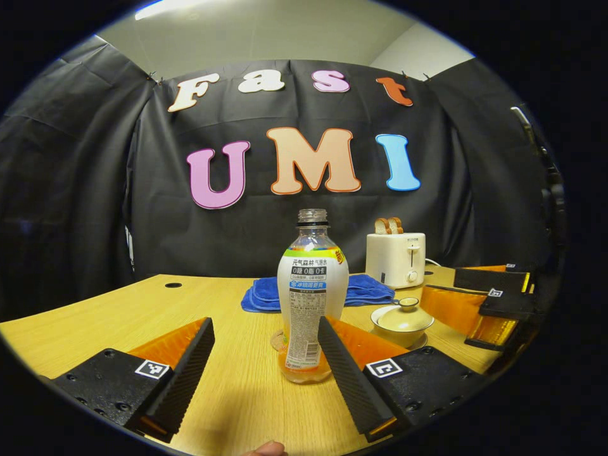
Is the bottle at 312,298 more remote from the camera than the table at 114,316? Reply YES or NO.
NO
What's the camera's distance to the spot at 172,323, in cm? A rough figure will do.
Somewhere near 26 cm.
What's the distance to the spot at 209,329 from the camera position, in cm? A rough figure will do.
I'd estimate 12 cm.
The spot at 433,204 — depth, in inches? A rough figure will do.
Roughly 30 in from the viewpoint.
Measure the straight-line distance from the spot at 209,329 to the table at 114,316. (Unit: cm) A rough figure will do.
Looks like 31 cm.
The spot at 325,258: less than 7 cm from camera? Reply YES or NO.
NO
